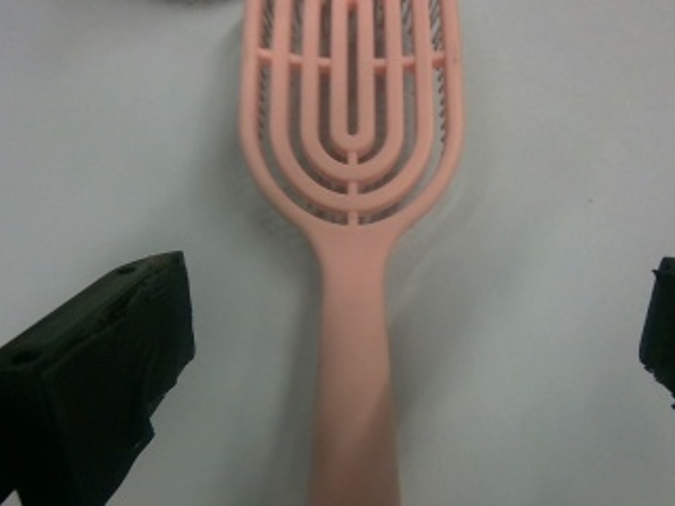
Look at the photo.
Q: Is the point at [530, 256] farther from the camera than the point at [9, 370], or is it the other way around?
A: The point at [530, 256].
Q: What's the camera depth reading for the point at [157, 462]?
A: ~16.2 cm.
Q: the depth at the point at [450, 426]?
A: ~16.0 cm.
Q: How far does the point at [150, 237] lie from the point of view of this shot?
A: ~17.9 cm.
Q: In three-dimensional space, how far apart are the point at [9, 370] and the point at [211, 51]?
A: ~16.7 cm.
Q: At what distance from the camera does the point at [3, 85] appear?
A: ~19.4 cm.
Q: In three-dimensional space, how far apart are the point at [3, 85] and the point at [157, 462]?
A: ~16.0 cm.
